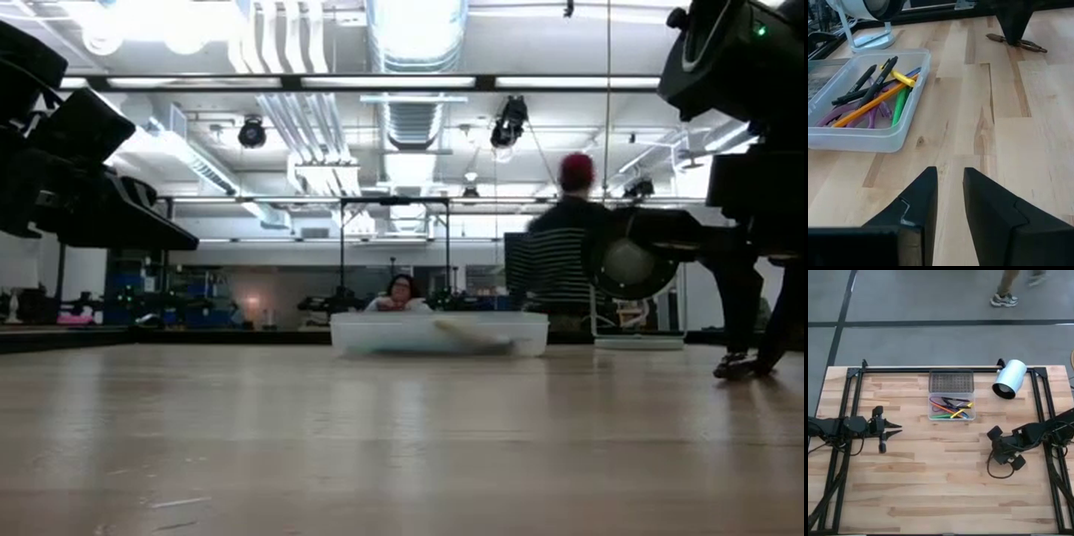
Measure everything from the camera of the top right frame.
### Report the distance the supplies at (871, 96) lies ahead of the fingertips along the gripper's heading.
0.218 m

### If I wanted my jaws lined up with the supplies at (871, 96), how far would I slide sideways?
left 0.086 m

